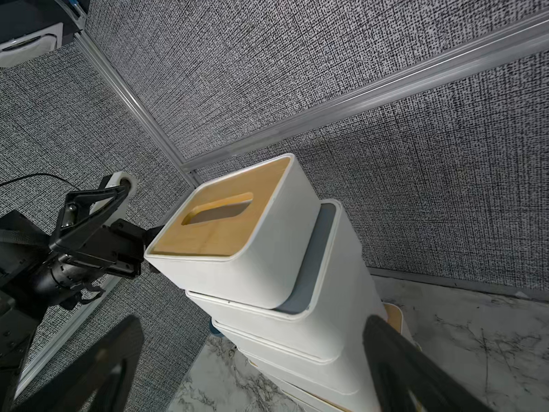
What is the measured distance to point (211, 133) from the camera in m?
0.679

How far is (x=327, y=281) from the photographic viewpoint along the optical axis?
0.182 metres

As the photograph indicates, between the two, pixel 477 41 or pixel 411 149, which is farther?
pixel 411 149

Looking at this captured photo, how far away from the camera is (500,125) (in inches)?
13.62

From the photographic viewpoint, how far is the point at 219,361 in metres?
0.753

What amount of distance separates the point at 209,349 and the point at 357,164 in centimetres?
75.0

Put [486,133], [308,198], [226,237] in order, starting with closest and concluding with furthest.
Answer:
[226,237] → [308,198] → [486,133]

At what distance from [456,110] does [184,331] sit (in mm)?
950

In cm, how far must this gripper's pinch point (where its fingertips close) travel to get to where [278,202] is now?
10.1

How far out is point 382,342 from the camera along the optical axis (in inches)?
3.47

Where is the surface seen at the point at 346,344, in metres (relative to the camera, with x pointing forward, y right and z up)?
(0.200, 0.059, -0.107)

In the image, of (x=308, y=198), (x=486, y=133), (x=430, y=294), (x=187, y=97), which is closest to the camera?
(x=308, y=198)

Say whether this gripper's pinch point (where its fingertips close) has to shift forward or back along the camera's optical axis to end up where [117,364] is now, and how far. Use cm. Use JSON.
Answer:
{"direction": "back", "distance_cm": 1.9}

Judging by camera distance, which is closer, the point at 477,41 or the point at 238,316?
the point at 238,316

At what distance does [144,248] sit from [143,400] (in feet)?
2.338

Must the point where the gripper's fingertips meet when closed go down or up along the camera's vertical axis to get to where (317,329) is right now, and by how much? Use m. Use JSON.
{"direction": "down", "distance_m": 0.037}

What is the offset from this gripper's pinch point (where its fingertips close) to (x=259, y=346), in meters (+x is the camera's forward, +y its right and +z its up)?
(0.155, -0.009, -0.092)

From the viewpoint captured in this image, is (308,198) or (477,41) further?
(477,41)

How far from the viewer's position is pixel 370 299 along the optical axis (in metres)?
0.262

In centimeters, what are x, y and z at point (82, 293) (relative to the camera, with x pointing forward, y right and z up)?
(30.2, -26.9, -11.4)

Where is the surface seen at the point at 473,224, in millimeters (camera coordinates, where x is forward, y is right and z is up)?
(466, 368, -32)

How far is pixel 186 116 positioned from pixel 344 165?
0.491m

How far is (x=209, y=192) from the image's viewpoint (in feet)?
0.898

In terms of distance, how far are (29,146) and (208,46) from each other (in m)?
0.557

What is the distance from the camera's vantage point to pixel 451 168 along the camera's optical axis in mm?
414

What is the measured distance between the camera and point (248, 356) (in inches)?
12.18

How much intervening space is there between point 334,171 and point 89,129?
744 mm
